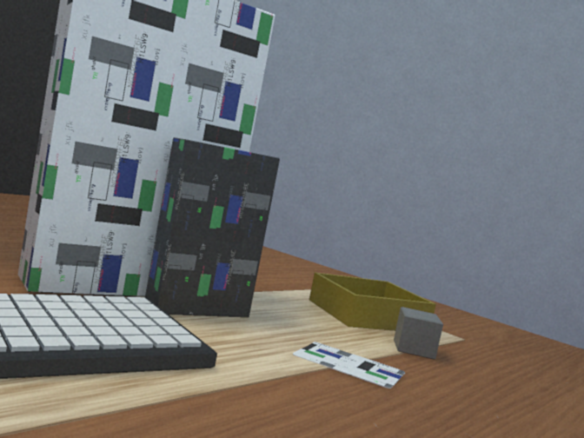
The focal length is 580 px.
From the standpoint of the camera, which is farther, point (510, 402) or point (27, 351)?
point (510, 402)

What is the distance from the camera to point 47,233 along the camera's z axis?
20.16 inches

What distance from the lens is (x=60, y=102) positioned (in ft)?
1.64

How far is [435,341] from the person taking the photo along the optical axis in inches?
22.15

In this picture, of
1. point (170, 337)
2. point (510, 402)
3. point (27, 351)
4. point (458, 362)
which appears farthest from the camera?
point (458, 362)

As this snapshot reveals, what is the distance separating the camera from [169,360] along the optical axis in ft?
1.31

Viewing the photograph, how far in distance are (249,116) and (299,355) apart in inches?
10.01

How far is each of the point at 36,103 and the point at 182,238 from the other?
29.74 inches

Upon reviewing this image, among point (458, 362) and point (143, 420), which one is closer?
point (143, 420)

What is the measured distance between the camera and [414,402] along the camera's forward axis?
444mm

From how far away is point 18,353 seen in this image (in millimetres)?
343

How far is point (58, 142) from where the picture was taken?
0.50 m

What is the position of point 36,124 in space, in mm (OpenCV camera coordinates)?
(-505, -186, 1125)

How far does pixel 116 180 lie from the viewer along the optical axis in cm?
53.8

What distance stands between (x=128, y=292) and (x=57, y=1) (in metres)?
0.79

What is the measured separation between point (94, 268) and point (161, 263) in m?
0.07

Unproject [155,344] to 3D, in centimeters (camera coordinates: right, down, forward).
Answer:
(-9.5, 8.8, 40.2)

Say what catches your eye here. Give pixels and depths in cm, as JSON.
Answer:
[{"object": "block", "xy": [418, 333], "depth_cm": 56.3}, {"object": "tray", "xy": [364, 306], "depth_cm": 62.5}, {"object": "box", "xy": [210, 229], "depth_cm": 53.8}, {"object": "card", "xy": [350, 364], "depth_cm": 49.5}]
